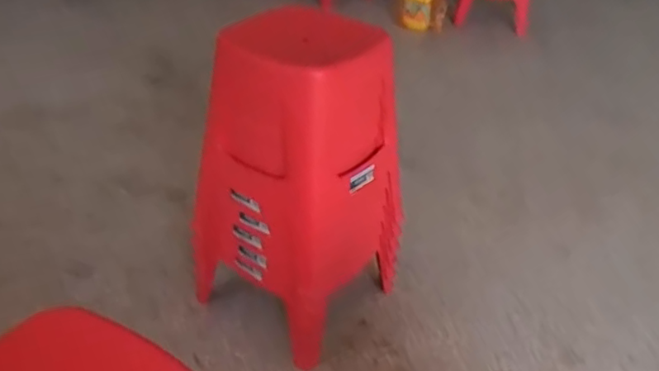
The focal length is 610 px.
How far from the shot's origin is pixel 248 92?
112.8cm

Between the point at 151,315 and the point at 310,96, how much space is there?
822mm

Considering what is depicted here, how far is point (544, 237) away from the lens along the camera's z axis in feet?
5.787

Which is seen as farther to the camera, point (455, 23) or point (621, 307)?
point (455, 23)

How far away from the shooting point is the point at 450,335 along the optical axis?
147.6 centimetres

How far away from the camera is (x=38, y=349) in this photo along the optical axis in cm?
70.4

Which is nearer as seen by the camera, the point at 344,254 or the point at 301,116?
the point at 301,116

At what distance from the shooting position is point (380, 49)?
112.4 cm

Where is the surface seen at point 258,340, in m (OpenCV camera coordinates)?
(-0.171, 0.371, 1.455)

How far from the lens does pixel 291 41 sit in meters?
1.184

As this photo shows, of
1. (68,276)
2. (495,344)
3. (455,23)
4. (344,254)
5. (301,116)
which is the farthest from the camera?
(455,23)

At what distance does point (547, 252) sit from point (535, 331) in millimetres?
304

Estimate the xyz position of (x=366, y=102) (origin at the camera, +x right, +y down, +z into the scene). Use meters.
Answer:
(0.070, -0.158, 1.175)

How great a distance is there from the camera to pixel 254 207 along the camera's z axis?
123.7 centimetres

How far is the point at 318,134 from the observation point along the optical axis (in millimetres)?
1148

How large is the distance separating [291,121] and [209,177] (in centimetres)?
26.2

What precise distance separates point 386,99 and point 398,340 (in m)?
0.600

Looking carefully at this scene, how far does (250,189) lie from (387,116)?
0.314m

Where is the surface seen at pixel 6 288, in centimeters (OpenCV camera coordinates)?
(-85.5, 27.3, 159.4)

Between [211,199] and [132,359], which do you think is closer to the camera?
[132,359]

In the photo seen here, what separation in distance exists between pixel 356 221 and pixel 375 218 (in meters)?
0.058

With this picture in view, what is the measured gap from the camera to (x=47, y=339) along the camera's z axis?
0.715 meters

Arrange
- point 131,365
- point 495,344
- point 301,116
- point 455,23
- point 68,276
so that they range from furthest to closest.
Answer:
1. point 455,23
2. point 68,276
3. point 495,344
4. point 301,116
5. point 131,365
